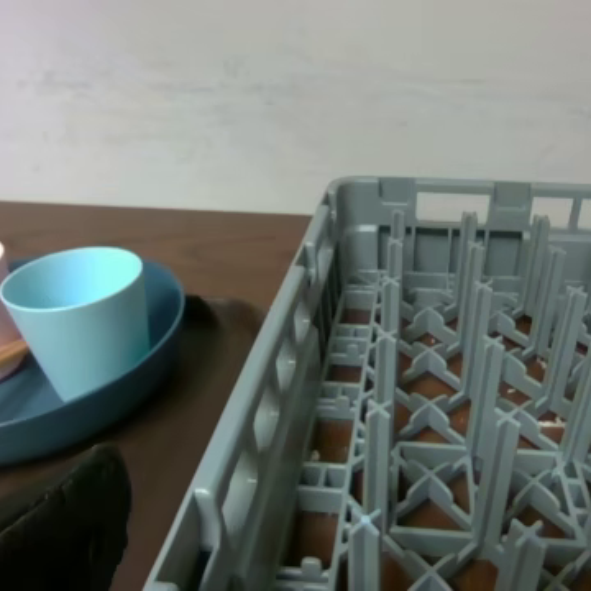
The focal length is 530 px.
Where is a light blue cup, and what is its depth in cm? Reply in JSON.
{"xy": [97, 320], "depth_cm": 29.2}
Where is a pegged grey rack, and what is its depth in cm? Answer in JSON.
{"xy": [488, 350], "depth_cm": 26.4}
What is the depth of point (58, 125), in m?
0.596
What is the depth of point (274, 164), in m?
0.593
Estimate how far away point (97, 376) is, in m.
0.312
